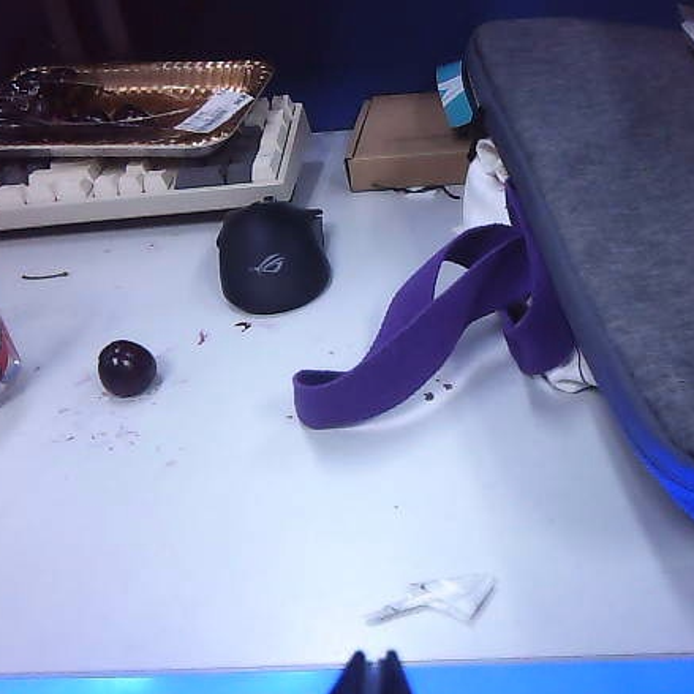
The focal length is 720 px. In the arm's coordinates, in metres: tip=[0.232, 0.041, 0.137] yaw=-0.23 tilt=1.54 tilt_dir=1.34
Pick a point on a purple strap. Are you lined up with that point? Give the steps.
Purple strap: at (432, 332)
Where the gripper would land, going straight down: below the image
Offset right in the image ≈ -0.008 m
Offset up in the image ≈ 0.231 m
Image right, in the arm's axes = (cos(yaw), sin(yaw)) = (cos(-0.23), sin(-0.23)) = (0.974, -0.228)
Image up, in the arm's axes = (-sin(yaw), cos(yaw)) = (0.228, 0.974)
Move = offset right * image right + offset up * image up = -0.008 * (0.974, -0.228) + 0.231 * (0.228, 0.974) = (0.045, 0.227) m
New position = tip + move = (0.232, 0.041) + (0.045, 0.227) = (0.277, 0.268) m
Length of the move = sqrt(0.045^2 + 0.227^2) = 0.231 m
Lined up (within 0.02 m)? 0.231 >= 0.02, so no
